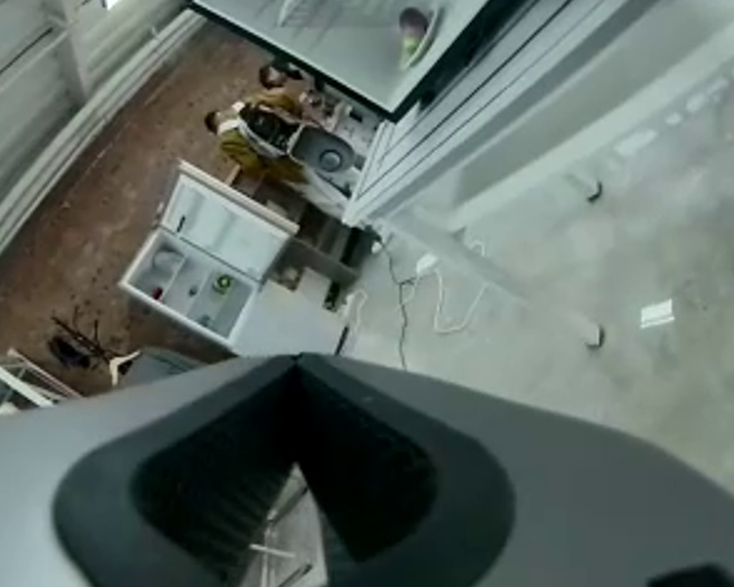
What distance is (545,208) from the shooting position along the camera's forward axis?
4.661 ft

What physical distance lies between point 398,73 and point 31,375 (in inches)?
117.98

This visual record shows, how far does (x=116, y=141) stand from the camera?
263.8cm

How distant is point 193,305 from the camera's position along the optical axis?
252.0 centimetres

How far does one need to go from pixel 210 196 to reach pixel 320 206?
0.96 m

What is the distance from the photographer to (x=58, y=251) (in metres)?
2.36

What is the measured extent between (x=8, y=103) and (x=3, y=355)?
1.84 metres

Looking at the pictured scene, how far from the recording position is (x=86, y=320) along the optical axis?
2423 millimetres

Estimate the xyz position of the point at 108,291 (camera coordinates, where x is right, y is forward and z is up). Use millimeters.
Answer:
(-1946, 2524, -79)

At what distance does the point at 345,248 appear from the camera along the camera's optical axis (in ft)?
10.18

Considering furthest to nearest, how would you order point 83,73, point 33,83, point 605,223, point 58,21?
point 83,73 → point 33,83 → point 58,21 → point 605,223

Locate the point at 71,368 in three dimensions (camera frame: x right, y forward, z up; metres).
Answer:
(-2.078, 2.316, -0.673)

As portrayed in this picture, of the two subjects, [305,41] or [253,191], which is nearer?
[305,41]

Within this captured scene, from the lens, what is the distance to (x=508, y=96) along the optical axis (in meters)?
0.40

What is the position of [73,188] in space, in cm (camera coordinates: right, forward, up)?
(-239.5, 244.5, 73.1)

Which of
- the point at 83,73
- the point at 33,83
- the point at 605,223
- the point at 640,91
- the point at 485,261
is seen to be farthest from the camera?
the point at 83,73

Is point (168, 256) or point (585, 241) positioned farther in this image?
point (168, 256)

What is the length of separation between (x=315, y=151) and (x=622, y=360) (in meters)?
2.16

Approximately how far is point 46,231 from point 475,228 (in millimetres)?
3073

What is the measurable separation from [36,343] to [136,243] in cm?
108.9

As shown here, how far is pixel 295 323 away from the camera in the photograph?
8.255ft

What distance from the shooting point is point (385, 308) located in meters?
2.32

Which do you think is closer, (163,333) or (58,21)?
(58,21)
